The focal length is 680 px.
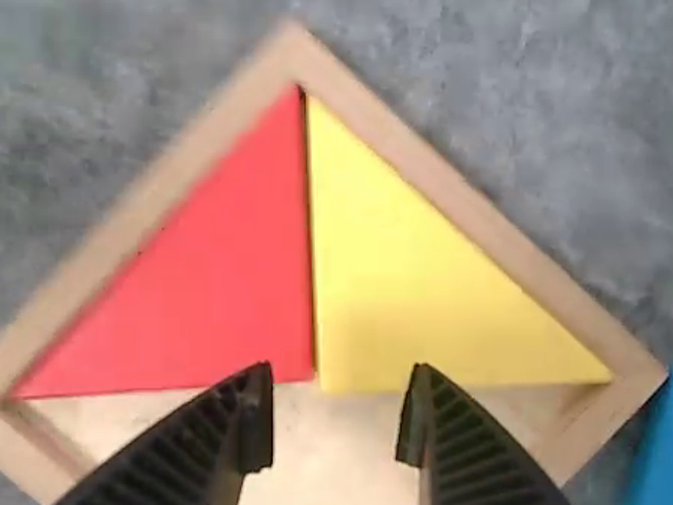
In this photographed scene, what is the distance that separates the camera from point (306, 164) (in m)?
0.157

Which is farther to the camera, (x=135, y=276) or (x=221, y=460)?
(x=135, y=276)

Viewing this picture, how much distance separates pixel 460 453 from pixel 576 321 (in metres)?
0.074

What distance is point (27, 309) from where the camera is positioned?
0.153 m

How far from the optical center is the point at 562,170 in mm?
170

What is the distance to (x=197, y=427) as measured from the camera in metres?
0.105

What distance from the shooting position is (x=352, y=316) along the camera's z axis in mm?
159

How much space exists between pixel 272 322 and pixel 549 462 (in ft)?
0.244

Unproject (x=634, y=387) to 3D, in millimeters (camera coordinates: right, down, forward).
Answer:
(71, 32, 167)

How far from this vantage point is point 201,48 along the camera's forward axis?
16.3 cm

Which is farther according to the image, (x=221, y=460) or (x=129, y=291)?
(x=129, y=291)

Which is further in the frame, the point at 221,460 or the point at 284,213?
the point at 284,213

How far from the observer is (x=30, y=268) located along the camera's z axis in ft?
0.532

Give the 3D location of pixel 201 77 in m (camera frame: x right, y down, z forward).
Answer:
(-0.032, -0.042, 0.163)

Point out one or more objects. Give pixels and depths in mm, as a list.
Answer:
- tray (134, 230): 155 mm

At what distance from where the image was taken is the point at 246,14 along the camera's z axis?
164mm

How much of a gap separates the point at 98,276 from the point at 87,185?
0.078ft

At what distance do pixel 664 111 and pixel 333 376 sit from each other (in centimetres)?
10.3
